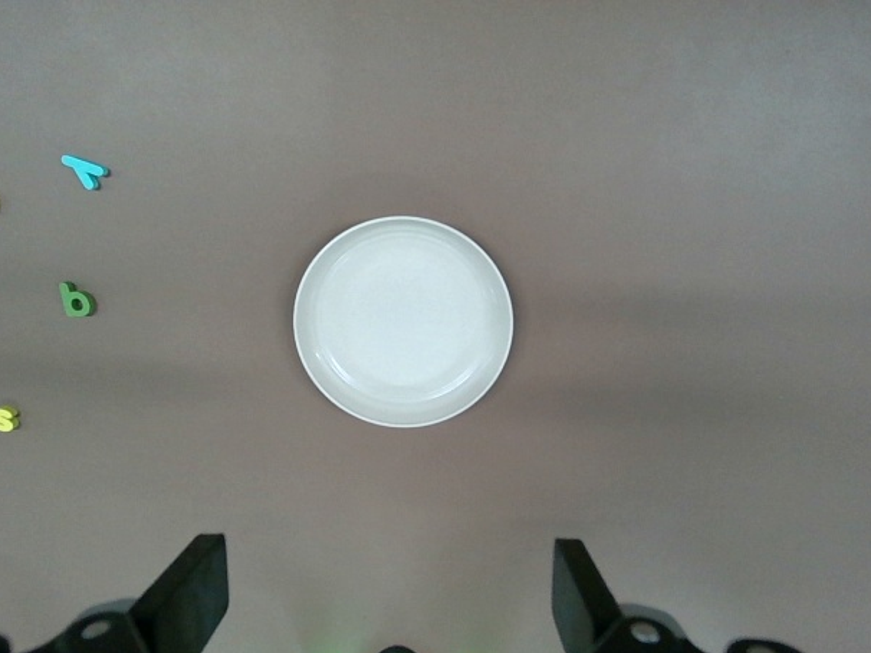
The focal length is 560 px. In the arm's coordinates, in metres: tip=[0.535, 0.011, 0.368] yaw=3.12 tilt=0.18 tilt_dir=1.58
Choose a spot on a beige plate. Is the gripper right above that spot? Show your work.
Beige plate: pixel (403, 321)
Going straight down, the gripper lands at: (414, 297)
Gap right in the picture ≈ -0.011 m
Gap up in the picture ≈ -0.023 m
Picture right, in the arm's axes = (cos(yaw), sin(yaw)) = (cos(3.12), sin(3.12)) = (-1.000, 0.022)
Picture up, in the arm's axes = (-sin(yaw), cos(yaw)) = (-0.022, -1.000)
Move = gap right · picture right + gap up · picture up = -0.011 · (-1.000, 0.022) + (-0.023) · (-0.022, -1.000) = (0.012, 0.023) m
Goal = tip + move = (0.535, 0.011) + (0.012, 0.023) = (0.547, 0.034) m
Length of the move = √(0.012² + 0.023²) = 0.026 m
Lined up (within 0.02 m)? 0.026 ≥ 0.02, so no
